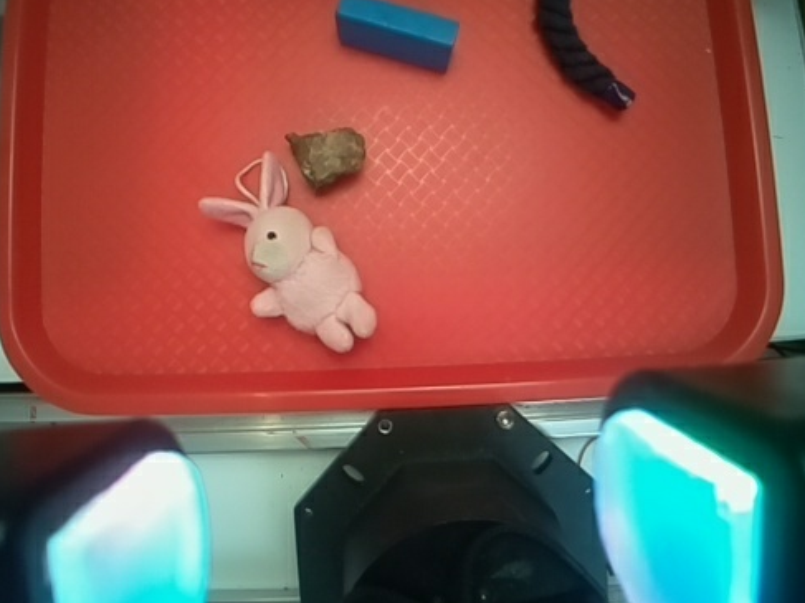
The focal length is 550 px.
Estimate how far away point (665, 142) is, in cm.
28.9
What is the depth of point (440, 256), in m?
0.282
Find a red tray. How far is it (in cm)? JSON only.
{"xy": [698, 253], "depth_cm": 28.6}
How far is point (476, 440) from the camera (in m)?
0.262
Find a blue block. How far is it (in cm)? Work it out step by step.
Position in the image: (397, 30)
Endpoints: (337, 15), (453, 48)
Apparent size = sqrt((453 - 337)^2 + (48 - 15)^2) = 121 px
Physical size: about 5.9 cm
Depth = focal length * physical size / apparent size = 550 * 5.9 / 121 = 26.8 cm
